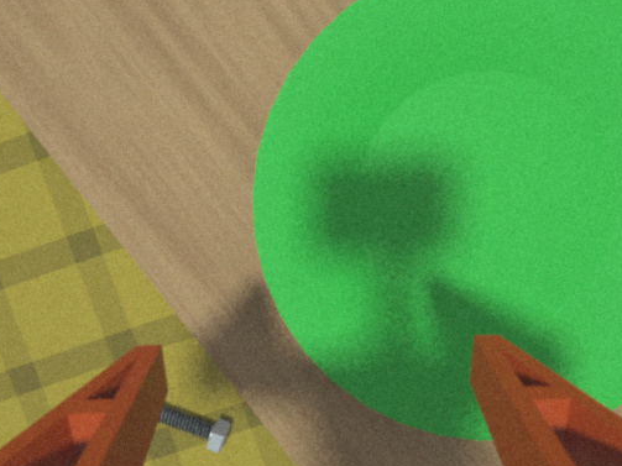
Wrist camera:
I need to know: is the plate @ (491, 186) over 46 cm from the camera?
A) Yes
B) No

B

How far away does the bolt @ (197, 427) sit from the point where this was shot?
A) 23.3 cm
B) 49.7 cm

A

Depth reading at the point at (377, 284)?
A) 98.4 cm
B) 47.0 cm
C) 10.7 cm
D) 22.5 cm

D

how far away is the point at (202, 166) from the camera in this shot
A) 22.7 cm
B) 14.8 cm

A

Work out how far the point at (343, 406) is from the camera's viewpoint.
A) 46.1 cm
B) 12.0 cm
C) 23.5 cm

C

